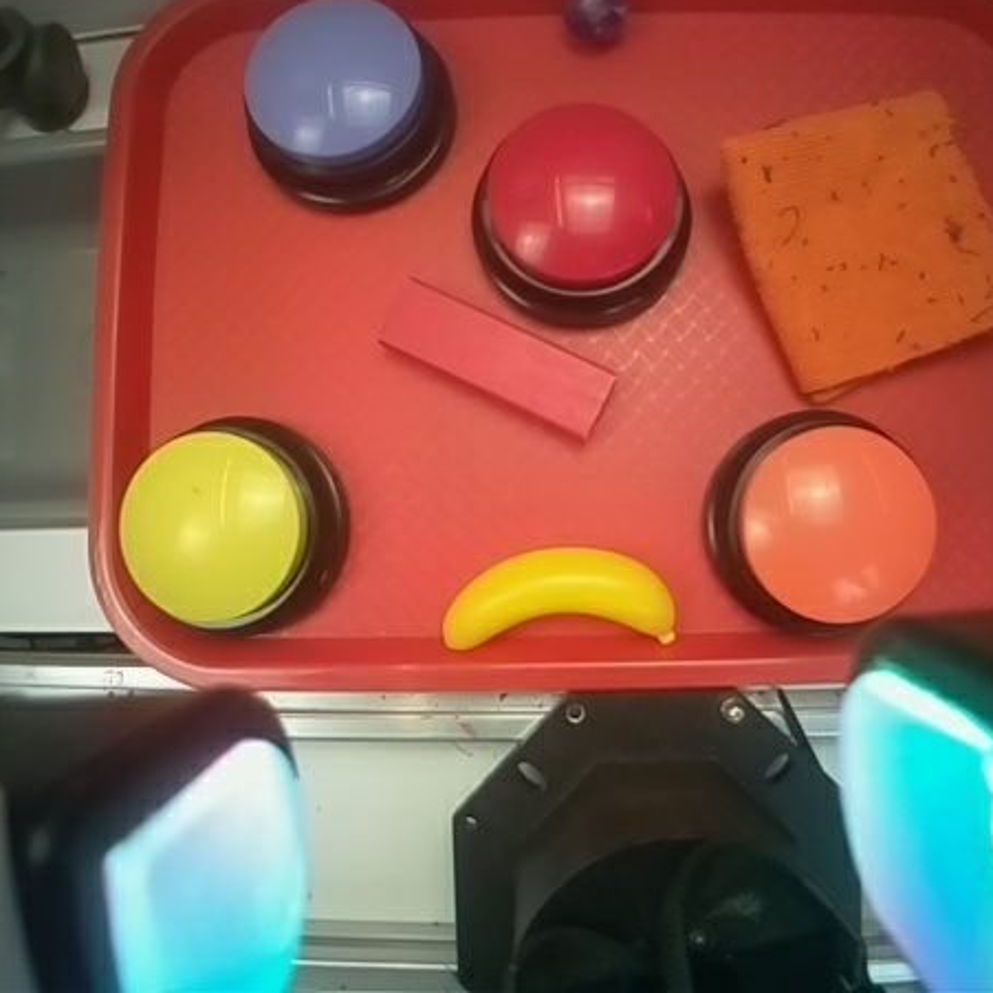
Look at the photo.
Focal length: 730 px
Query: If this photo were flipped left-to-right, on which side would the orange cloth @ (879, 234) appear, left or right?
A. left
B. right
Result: A. left
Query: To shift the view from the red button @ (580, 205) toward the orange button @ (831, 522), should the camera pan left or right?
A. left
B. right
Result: B. right
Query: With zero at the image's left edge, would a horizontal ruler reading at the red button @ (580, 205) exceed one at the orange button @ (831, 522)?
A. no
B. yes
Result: A. no
